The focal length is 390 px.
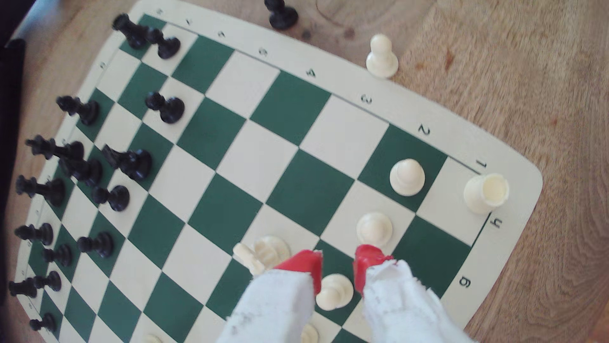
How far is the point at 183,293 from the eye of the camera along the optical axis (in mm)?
219

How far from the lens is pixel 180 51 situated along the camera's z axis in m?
0.249

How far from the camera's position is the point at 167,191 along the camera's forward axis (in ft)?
0.761

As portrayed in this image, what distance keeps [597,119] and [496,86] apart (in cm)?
8.1

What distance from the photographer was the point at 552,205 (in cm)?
18.8

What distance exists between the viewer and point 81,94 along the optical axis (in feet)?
0.870

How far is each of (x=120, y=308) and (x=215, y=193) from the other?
0.371ft

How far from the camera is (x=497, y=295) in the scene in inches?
7.32

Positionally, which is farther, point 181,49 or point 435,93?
point 181,49

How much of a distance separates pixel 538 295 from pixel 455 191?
0.267 feet

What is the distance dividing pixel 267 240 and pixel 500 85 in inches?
6.40

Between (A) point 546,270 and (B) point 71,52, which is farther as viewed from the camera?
(B) point 71,52

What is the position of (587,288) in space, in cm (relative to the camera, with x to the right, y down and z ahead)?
(16.4, 6.7, 17.3)

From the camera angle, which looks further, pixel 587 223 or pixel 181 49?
pixel 181 49

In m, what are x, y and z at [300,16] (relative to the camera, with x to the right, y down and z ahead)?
(-0.013, -0.106, 0.236)

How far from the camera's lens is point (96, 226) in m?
0.240

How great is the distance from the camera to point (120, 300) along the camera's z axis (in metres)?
0.227
